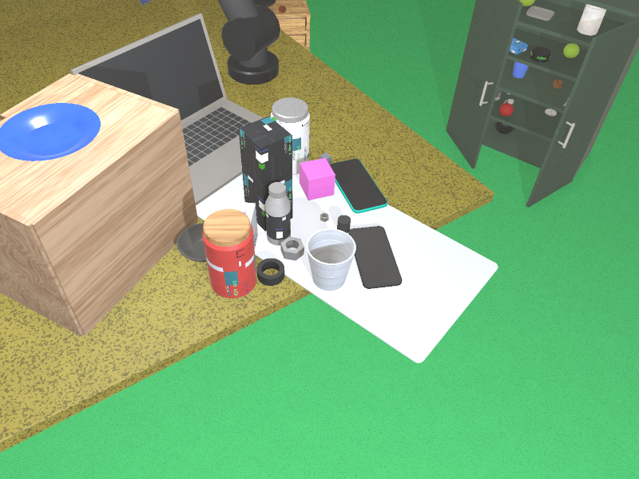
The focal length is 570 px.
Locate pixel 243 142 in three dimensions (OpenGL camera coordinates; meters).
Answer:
(-0.134, 0.171, -0.993)

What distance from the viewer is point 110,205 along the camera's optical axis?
85.7 centimetres

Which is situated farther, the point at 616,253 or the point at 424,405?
the point at 616,253

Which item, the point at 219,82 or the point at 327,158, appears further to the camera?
the point at 219,82

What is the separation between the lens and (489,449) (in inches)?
68.48

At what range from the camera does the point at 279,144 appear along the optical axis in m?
0.968

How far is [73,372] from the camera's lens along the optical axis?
870mm

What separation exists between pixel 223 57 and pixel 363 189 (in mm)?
657

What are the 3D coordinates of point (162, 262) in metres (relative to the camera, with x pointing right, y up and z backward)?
(-0.286, -0.042, -1.030)

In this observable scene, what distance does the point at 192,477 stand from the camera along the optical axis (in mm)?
1654

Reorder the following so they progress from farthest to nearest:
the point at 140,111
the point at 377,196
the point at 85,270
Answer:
the point at 377,196
the point at 140,111
the point at 85,270

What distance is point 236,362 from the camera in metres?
1.926

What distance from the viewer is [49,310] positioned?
2.983 ft

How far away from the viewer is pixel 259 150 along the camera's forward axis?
95.1 cm

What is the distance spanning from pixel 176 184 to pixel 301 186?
0.283 metres

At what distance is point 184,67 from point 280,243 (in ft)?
1.684

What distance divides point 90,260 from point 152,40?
56.5 centimetres
